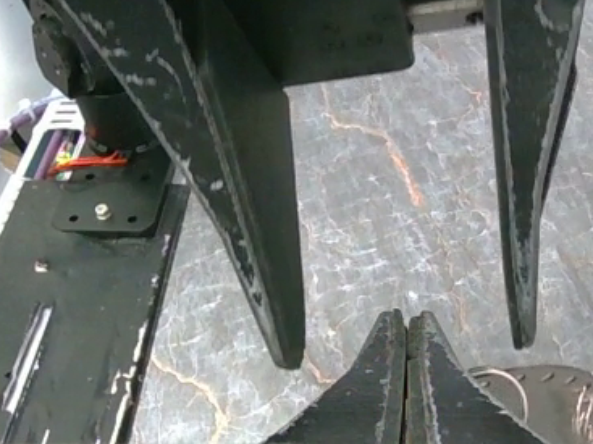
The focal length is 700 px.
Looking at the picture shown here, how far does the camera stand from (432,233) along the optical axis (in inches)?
18.91

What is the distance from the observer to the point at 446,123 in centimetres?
55.1

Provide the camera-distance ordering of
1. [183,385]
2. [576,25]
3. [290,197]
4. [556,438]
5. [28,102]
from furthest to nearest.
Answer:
1. [28,102]
2. [183,385]
3. [556,438]
4. [290,197]
5. [576,25]

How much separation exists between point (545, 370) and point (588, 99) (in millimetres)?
267

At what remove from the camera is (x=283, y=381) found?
0.42 metres

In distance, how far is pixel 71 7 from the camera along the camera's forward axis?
131mm

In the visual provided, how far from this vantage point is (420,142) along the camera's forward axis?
0.54 meters

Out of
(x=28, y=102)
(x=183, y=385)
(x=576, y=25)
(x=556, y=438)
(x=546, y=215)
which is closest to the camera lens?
(x=576, y=25)

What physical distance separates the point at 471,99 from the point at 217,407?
322 mm

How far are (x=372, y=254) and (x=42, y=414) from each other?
0.22m

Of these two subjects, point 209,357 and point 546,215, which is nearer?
point 209,357

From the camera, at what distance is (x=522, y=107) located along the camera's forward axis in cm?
13.0

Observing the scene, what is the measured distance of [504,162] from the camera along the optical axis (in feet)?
0.45

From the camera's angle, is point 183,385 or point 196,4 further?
point 183,385

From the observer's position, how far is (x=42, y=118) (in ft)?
1.95

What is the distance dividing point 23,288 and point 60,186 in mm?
88

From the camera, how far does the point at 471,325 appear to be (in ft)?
1.41

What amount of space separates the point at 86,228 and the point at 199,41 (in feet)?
1.26

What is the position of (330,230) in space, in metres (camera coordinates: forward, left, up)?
(0.491, -0.025, -0.006)

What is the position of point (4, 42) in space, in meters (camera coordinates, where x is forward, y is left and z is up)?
(0.666, 0.250, 0.156)

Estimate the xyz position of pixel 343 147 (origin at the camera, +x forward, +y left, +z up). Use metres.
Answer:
(0.543, -0.038, 0.057)

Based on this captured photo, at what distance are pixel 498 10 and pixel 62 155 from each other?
48.8 centimetres

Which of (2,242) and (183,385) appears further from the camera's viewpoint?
(2,242)
